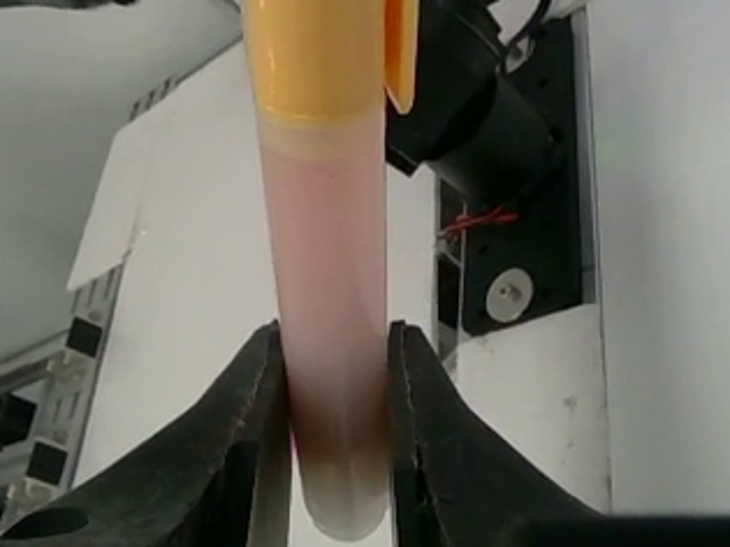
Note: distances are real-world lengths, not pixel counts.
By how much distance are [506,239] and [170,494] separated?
1.393ft

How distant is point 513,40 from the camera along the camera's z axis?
1.809 ft

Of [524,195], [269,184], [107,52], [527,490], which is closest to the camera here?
[527,490]

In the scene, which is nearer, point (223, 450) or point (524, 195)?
point (223, 450)

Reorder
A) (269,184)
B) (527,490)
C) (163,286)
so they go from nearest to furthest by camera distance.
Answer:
(527,490) < (269,184) < (163,286)

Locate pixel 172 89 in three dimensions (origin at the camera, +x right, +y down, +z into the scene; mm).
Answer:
(-204, -195, 965)

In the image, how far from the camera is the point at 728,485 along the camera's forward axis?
357mm

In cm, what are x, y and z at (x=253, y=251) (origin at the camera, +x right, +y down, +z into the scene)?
(-8.3, -1.7, 68.9)

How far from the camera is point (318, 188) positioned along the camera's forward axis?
10.5 centimetres

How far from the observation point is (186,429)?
0.099 meters

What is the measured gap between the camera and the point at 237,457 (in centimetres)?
9.2

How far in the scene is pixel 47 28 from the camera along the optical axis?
35.60 inches

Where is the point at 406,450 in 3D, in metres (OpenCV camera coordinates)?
(0.004, 0.018, 0.095)

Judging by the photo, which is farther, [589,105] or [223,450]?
[589,105]

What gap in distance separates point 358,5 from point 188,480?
0.162ft

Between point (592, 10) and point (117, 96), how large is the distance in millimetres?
604

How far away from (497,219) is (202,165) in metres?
0.388

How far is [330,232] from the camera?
0.359ft

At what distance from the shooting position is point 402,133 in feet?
1.403

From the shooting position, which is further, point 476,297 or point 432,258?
point 432,258

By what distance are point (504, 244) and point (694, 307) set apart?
0.120 m

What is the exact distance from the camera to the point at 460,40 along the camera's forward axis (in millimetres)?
414

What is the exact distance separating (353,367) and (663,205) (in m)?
0.349
